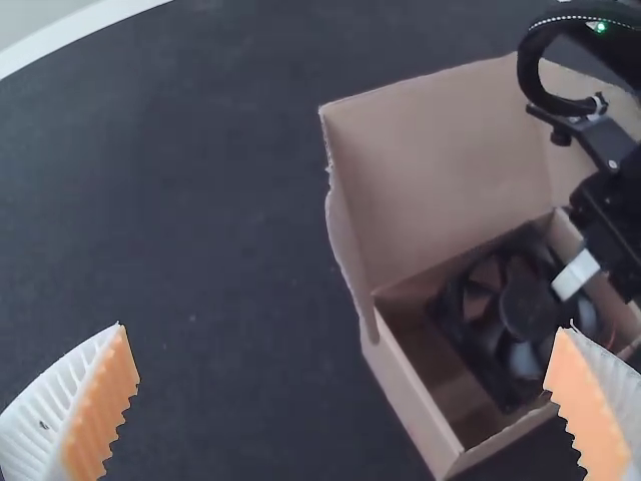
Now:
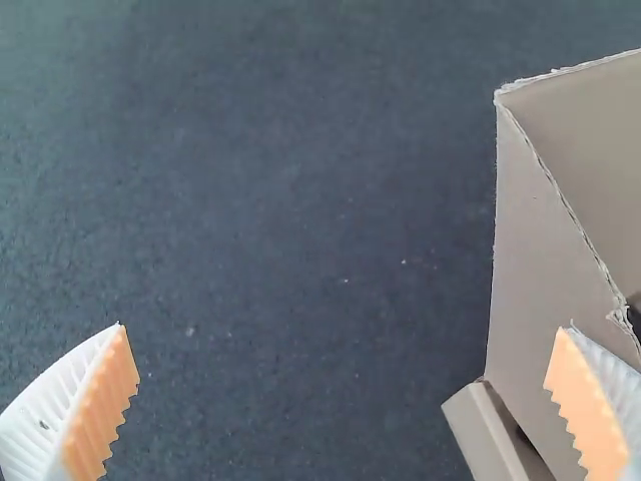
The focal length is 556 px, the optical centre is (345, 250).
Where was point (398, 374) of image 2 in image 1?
[331, 335]
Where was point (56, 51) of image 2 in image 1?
[84, 144]
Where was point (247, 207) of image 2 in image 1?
[229, 242]
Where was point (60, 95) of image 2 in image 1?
[91, 175]
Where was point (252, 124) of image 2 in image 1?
[231, 191]
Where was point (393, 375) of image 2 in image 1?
[327, 336]
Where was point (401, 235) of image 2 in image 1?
[330, 252]
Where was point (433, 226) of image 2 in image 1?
hidden
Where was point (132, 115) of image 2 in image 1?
[147, 188]
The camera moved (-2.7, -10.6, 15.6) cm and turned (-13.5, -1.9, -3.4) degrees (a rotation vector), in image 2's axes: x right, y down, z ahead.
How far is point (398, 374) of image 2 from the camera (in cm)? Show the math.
Match in image 1: (331, 335)
Lens distortion: small
With the camera's turn undone = (331, 335) rotated by (13.5, 1.9, 3.4) degrees = (348, 203)
Disparity in y = 203 - 374 = -171 px
Pixels from centre = 203 - 250 = -47 px
Depth = (focal length · move down - pixels from centre · move ahead) / disparity = (556 · (-10.6) - (-47) · 15.6) / (-171) = (-5893.6 - (-733.2)) / (-171) = -5160.4 / (-171) = 30.2 cm
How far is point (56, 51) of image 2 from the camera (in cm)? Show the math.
Match in image 1: (84, 144)
Lens distortion: too large to triangulate
Depth by eye ≈ 40.8 cm
